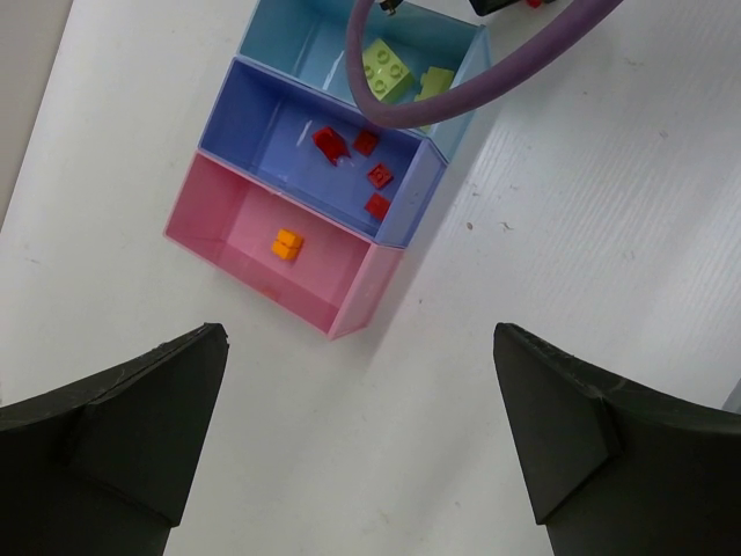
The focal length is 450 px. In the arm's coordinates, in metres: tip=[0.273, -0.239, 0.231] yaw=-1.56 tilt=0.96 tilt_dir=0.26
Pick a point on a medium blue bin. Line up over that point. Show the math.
Medium blue bin: pixel (266, 116)
Going straight down, the gripper lands at: (461, 312)
Error right in the image ≈ -0.161 m
Error up in the image ≈ 0.170 m
Image right, in the arm's axes = (cos(yaw), sin(yaw)) = (cos(-1.56), sin(-1.56)) = (0.011, -1.000)
Image up, in the arm's axes = (-sin(yaw), cos(yaw)) = (1.000, 0.011)
Move = error right × image right + error up × image up = -0.161 × (0.011, -1.000) + 0.170 × (1.000, 0.011) = (0.168, 0.163) m
Goal = tip + move = (0.273, -0.239) + (0.168, 0.163) = (0.441, -0.076) m
Distance to move = √(0.168² + 0.163²) = 0.234 m
Lined up to begin with (within 0.02 m)? 0.234 ≥ 0.02, so no
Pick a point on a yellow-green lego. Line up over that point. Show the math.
Yellow-green lego: pixel (389, 78)
Going straight down, the gripper lands at: (461, 312)
Error right in the image ≈ -0.047 m
Error up in the image ≈ 0.180 m
Image right, in the arm's axes = (cos(yaw), sin(yaw)) = (cos(-1.56), sin(-1.56)) = (0.011, -1.000)
Image up, in the arm's axes = (-sin(yaw), cos(yaw)) = (1.000, 0.011)
Move = error right × image right + error up × image up = -0.047 × (0.011, -1.000) + 0.180 × (1.000, 0.011) = (0.179, 0.049) m
Goal = tip + move = (0.273, -0.239) + (0.179, 0.049) = (0.452, -0.190) m
Distance to move = √(0.179² + 0.049²) = 0.186 m
Lined up to begin with (within 0.02 m)? 0.186 ≥ 0.02, so no
